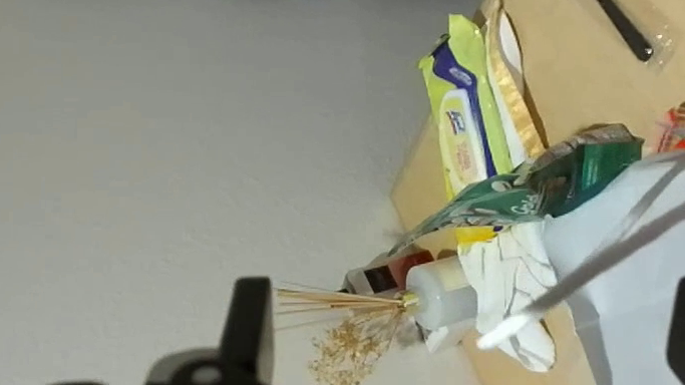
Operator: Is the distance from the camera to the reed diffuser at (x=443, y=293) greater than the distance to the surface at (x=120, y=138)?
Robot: No
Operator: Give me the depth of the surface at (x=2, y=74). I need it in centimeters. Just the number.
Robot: 105
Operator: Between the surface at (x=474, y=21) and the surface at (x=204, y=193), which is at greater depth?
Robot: surface at (x=204, y=193)
